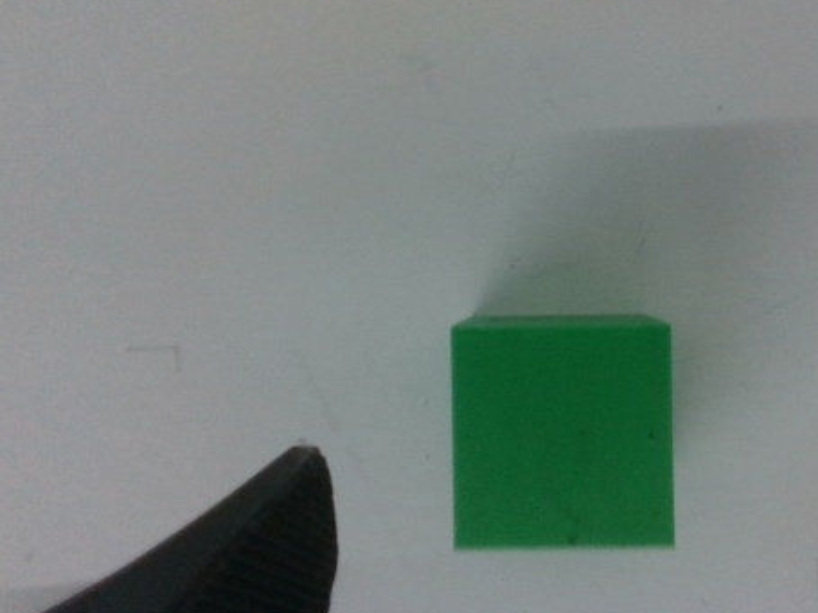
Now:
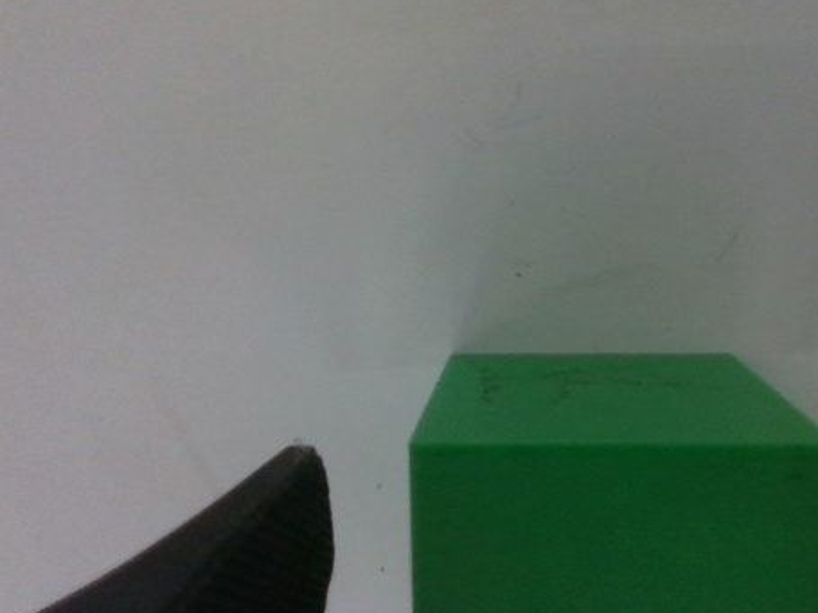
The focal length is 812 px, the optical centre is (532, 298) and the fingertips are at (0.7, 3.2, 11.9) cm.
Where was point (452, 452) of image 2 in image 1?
[473, 331]
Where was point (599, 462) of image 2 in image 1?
[550, 345]
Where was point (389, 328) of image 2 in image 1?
[433, 300]
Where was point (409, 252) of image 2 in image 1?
[446, 253]
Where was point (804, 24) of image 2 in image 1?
[680, 115]
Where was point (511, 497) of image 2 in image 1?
[504, 364]
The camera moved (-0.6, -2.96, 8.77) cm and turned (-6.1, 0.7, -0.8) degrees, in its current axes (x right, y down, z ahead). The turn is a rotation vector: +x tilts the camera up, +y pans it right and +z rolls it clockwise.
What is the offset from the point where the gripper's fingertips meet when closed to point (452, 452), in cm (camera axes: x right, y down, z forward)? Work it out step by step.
In image 1: (473, 331)
Lens distortion: small
Without the rotation = (473, 331) rotated by (6.1, -0.7, 0.8) degrees = (463, 244)
Disparity in y = 244 - 452 = -208 px
Pixels from centre = 244 - 298 = -54 px
Depth = (focal length · move down - pixels from centre · move ahead) / disparity = (812 · (-2.96) - (-54) · 8.77) / (-208) = (-2403.52 - (-473.58)) / (-208) = -1929.94 / (-208) = 9.3 cm
Right of the camera = (x - centre x) · depth / focal length = (452 - 532) · 9.3 / 812 = -0.9 cm
Down from the camera = (y - centre y) · depth / focal length = (452 - 298) · 9.3 / 812 = 1.8 cm
Offset = (right, down, depth) - fingertips = (-0.9, 1.8, 9.3) - (0.7, 3.2, 11.9) = (-1.6, -1.4, -2.6) cm
Is that point where the fingertips would close? no
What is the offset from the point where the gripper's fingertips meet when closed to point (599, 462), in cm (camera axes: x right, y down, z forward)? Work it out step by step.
In image 1: (550, 345)
Lens distortion: small
Without the rotation = (550, 345) rotated by (6.1, -0.7, 0.8) degrees = (540, 259)
Disparity in y = 259 - 462 = -203 px
Pixels from centre = 259 - 298 = -39 px
Depth = (focal length · move down - pixels from centre · move ahead) / disparity = (812 · (-2.96) - (-39) · 8.77) / (-203) = (-2403.52 - (-342.03)) / (-203) = -2061.49 / (-203) = 10.2 cm
Right of the camera = (x - centre x) · depth / focal length = (599 - 532) · 10.2 / 812 = 0.8 cm
Down from the camera = (y - centre y) · depth / focal length = (462 - 298) · 10.2 / 812 = 2.1 cm
Offset = (right, down, depth) - fingertips = (0.8, 2.1, 10.2) - (0.7, 3.2, 11.9) = (0.1, -1.1, -1.7) cm
Is that point where the fingertips would close? maybe
